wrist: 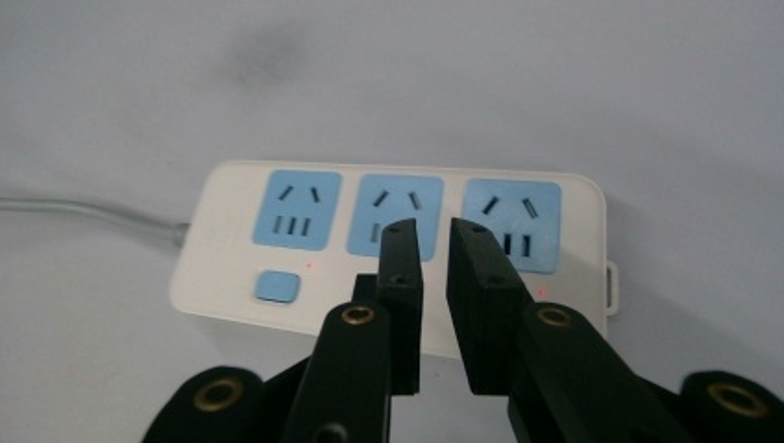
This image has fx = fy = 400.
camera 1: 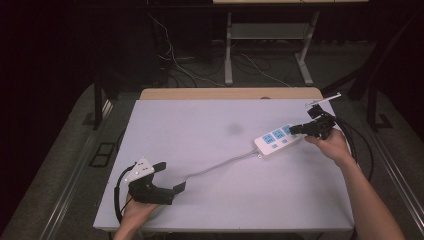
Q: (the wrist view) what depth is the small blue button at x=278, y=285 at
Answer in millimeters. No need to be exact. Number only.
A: 154
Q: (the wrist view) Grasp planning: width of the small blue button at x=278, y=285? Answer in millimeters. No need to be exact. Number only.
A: 11
